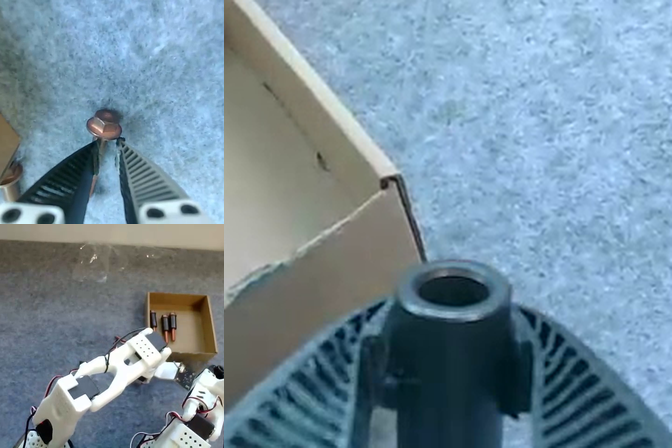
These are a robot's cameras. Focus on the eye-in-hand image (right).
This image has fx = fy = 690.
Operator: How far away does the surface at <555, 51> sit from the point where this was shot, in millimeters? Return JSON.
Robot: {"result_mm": 243}
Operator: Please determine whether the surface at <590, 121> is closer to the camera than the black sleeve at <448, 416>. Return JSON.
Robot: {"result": false}
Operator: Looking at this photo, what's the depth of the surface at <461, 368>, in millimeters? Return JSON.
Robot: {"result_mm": 117}
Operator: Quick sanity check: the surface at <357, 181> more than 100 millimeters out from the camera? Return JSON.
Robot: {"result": true}
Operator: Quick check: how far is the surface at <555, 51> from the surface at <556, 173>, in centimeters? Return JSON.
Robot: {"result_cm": 5.3}
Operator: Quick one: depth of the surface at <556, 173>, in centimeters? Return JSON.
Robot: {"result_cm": 21.7}
